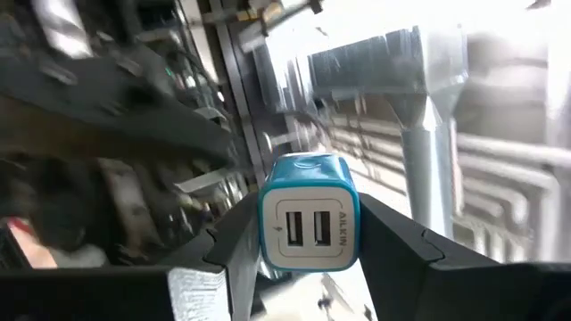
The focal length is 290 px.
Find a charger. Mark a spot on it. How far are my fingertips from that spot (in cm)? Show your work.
Where the fingertips would meet: at (311, 208), depth: about 10.9 cm
Charger: at (308, 201), depth: about 8.9 cm
Ahead = object depth - fingertip depth = 8.9 - 10.9 = -2.0 cm
Right of the fingertips: about -0.3 cm
Down from the fingertips: about -0.5 cm
Distance = sqrt(ahead^2 + right^2 + down^2) = sqrt((-2.0)^2 + (-0.3)^2 + (-0.5)^2) = 2.1 cm
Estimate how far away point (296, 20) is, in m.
2.61
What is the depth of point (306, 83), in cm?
336.1
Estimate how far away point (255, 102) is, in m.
4.13
